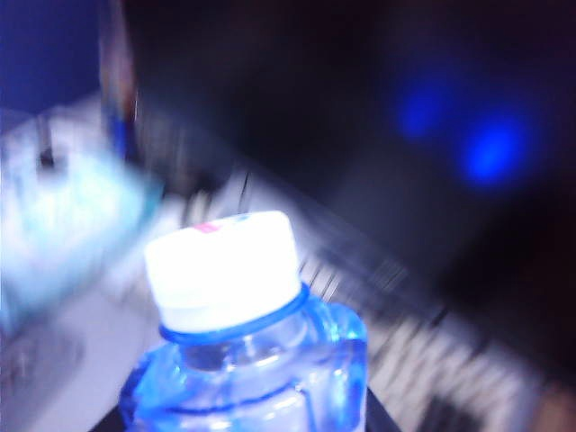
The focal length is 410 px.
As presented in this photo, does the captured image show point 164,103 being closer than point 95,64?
Yes

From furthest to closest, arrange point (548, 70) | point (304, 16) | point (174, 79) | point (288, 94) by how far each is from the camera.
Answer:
point (174, 79) > point (288, 94) > point (304, 16) > point (548, 70)

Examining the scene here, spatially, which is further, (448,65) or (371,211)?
(371,211)

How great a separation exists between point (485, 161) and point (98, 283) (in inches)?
17.68

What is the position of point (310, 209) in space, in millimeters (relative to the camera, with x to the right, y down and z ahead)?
(16, -5, 376)

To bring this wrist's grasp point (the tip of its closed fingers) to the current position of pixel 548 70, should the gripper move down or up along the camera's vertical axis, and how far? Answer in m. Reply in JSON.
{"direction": "up", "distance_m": 0.106}

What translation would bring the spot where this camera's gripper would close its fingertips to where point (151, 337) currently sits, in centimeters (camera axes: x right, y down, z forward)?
(-15.4, 10.3, 37.6)

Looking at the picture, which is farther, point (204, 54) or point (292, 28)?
point (204, 54)

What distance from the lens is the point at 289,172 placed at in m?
0.36

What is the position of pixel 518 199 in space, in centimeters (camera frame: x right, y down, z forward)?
(13.7, -0.9, 25.0)

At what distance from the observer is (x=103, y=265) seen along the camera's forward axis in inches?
20.00

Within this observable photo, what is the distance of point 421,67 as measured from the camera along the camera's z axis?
22.9cm

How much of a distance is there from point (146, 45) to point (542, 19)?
0.30 metres

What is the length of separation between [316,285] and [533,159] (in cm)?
33.5

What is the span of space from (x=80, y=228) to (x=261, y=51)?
1.138ft

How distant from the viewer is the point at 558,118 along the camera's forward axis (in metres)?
0.21

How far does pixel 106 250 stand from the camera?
1.670ft

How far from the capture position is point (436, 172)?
27.1cm

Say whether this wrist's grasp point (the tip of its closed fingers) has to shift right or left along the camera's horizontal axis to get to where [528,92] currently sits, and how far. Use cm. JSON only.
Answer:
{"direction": "right", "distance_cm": 12.8}

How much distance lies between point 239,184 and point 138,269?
188 mm

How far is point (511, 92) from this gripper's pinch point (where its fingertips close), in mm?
196

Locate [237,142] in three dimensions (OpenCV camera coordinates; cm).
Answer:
(-5.1, -6.6, 37.3)

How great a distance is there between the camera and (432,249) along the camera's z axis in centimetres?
32.0

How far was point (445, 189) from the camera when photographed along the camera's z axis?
0.904 ft

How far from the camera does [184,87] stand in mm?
365

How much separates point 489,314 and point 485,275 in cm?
4.6

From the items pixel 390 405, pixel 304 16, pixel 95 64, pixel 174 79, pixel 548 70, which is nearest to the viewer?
pixel 548 70
